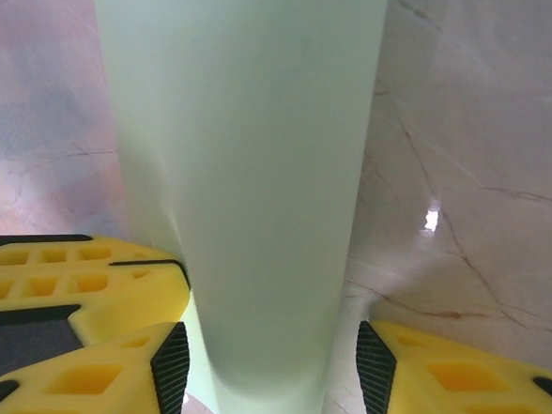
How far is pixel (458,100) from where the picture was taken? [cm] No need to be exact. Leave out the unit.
6

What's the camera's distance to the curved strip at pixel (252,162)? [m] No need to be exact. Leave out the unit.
0.08

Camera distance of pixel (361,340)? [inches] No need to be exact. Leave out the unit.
4

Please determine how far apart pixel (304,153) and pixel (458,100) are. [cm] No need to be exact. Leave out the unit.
3

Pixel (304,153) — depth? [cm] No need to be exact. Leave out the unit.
8

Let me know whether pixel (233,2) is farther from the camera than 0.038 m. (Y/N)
Y.

